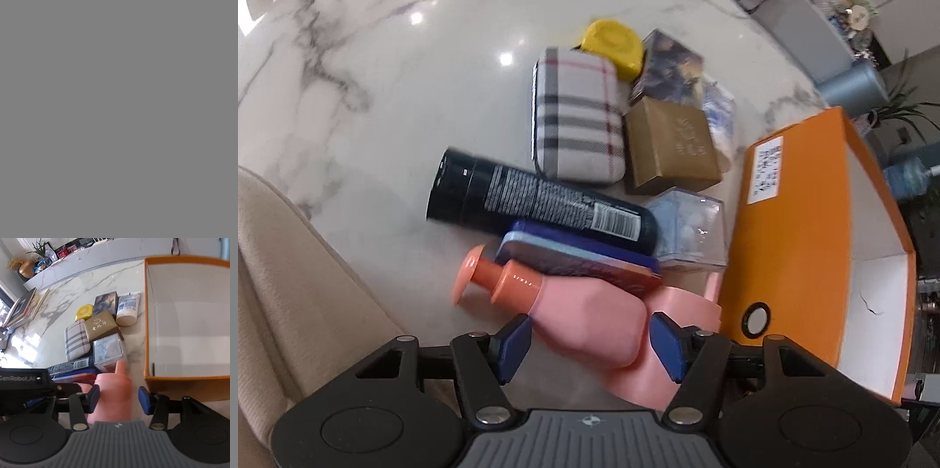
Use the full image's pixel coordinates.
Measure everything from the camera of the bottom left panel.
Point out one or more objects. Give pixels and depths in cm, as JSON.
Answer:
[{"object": "empty orange cardboard box", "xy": [192, 383], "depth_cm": 8.4}]

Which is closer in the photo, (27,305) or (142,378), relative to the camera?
(142,378)

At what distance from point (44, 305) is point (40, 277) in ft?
6.241

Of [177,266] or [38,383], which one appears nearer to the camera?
[38,383]

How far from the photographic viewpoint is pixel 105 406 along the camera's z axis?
137mm

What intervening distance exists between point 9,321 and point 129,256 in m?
1.514

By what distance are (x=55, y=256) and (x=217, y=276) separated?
2.242 meters

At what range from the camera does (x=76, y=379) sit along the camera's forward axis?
21.5cm

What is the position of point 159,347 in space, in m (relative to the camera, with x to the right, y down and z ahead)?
(0.079, -0.011, 0.226)

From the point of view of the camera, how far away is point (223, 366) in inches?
6.57

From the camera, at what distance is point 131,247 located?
3.968 feet

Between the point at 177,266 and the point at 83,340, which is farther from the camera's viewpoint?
the point at 83,340

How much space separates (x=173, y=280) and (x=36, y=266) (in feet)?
8.207

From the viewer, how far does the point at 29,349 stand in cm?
37.6

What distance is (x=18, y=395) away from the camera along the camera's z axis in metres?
0.086

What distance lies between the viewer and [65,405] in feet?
0.272

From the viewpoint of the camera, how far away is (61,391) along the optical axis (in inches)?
5.29

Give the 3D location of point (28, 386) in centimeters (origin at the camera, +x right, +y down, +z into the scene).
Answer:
(-7.3, 2.8, 9.3)
